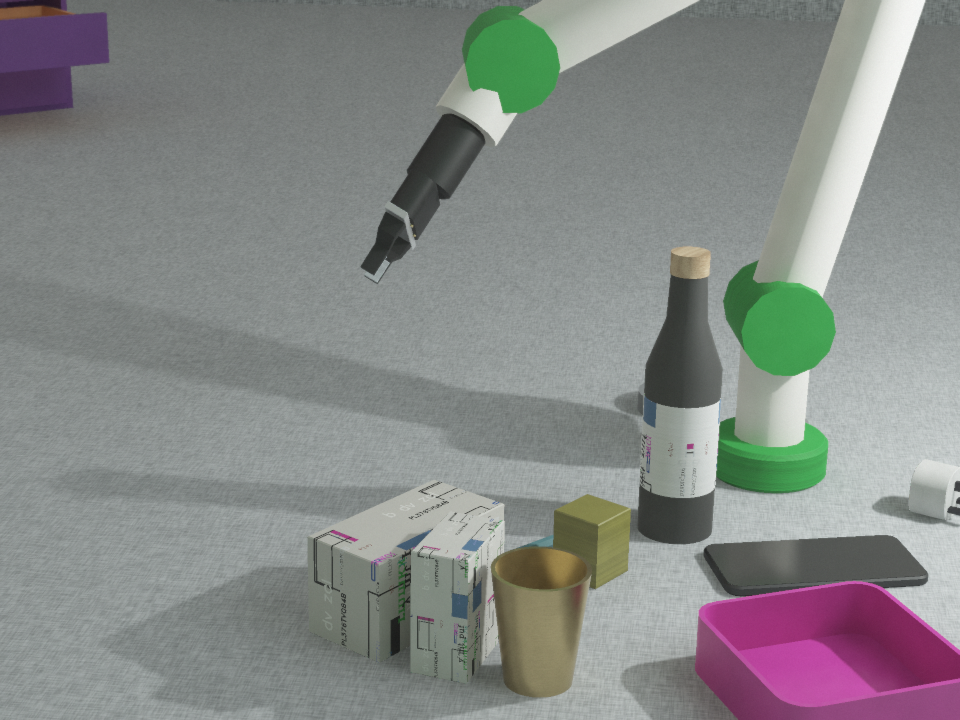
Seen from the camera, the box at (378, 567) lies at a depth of 3.7 ft.
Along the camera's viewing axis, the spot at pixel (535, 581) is 3.8 ft out.
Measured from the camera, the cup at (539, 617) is 3.6 ft away.
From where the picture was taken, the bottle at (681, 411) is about 4.3 ft away.
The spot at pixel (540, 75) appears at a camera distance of 4.6 ft.
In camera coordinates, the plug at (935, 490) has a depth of 4.5 ft.
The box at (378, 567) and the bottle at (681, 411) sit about 1.0 ft from each other.
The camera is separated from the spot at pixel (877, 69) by 4.4 ft.
